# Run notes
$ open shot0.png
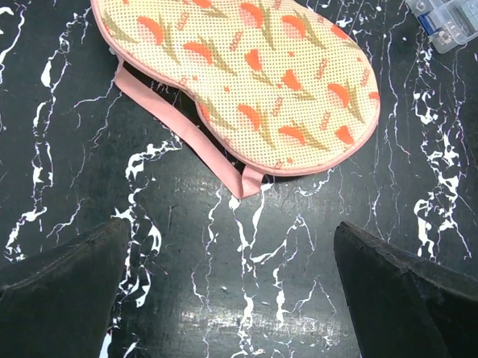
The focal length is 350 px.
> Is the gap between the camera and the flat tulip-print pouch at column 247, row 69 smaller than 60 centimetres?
yes
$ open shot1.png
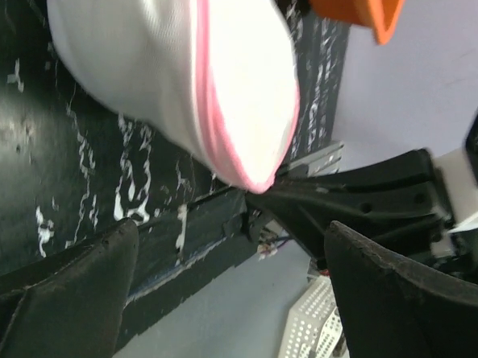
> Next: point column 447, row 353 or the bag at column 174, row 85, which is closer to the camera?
point column 447, row 353
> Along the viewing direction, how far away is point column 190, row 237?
around 39.5 centimetres
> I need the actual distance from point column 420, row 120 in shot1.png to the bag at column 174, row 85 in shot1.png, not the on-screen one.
around 64.0 centimetres
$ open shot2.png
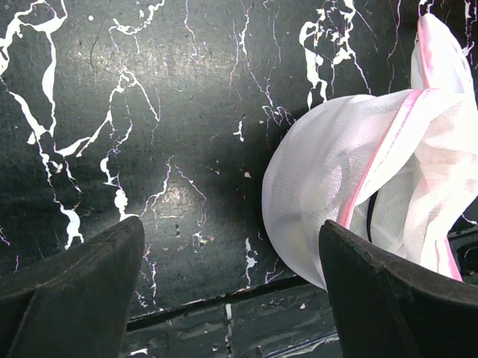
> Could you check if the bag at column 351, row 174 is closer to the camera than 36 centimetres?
yes
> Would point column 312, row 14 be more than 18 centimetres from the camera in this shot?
yes
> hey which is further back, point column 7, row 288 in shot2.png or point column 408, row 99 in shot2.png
point column 408, row 99 in shot2.png
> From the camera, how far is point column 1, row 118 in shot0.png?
around 33.0 centimetres
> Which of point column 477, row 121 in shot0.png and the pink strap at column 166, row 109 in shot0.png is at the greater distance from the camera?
point column 477, row 121 in shot0.png
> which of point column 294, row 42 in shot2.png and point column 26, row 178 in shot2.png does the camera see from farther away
point column 294, row 42 in shot2.png
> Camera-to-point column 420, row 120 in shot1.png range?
around 66.1 centimetres
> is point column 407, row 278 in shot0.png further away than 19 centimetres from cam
no
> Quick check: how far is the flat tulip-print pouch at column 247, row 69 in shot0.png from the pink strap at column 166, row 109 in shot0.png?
around 9.2 centimetres
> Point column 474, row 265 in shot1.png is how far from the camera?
around 24.2 centimetres
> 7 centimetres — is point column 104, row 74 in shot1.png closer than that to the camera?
no
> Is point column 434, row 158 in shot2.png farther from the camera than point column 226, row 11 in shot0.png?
no
